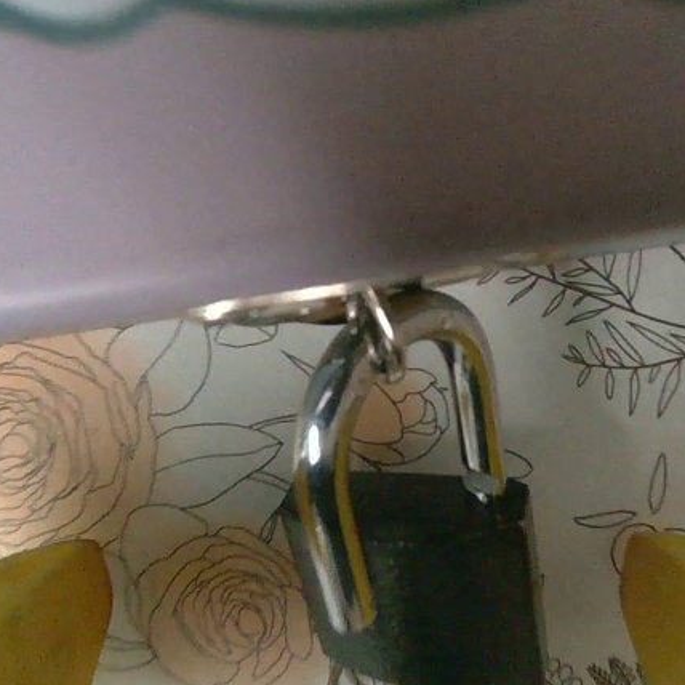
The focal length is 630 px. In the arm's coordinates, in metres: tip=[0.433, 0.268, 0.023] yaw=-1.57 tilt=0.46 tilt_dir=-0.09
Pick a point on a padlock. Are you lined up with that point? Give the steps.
Padlock: at (426, 586)
Where the gripper would land: (366, 567)
Error right in the image: about 0.006 m
Error up in the image: about 0.004 m
Image right, in the arm's axes = (cos(yaw), sin(yaw)) = (cos(-1.57), sin(-1.57)) = (0.001, -1.000)
Image up, in the arm's axes = (-sin(yaw), cos(yaw)) = (1.000, 0.001)
Move = error right * image right + error up * image up = 0.006 * (0.001, -1.000) + 0.004 * (1.000, 0.001) = (0.004, -0.006) m
New position = tip + move = (0.433, 0.268) + (0.004, -0.006) = (0.437, 0.262) m
Distance to move = sqrt(0.004^2 + (-0.006)^2) = 0.007 m
Lined up (within 0.02 m)? 0.007 < 0.02, so yes
